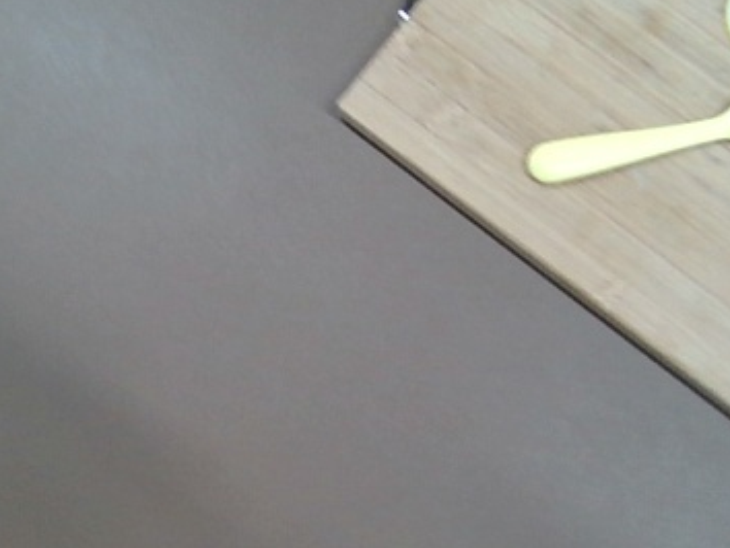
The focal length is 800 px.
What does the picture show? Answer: A pale yellow handle lies on a light wooden board, which sits on a plain grey surface.
i need the depth for the board located at (x=687, y=169) Answer: 45.9 cm, roughly.
How far does the spot at (x=277, y=29) lie from the point of view of this shot? Answer: 49.2 cm.
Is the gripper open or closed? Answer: The gripper can't be clearly seen in this photo, so I can't tell.
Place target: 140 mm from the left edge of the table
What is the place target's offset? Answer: 140 mm
depth from camera for the spot at (x=87, y=252) Answer: The depth is 47.3 cm.
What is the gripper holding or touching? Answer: No gripper is clearly visible, so I can't see it holding or touching anything.
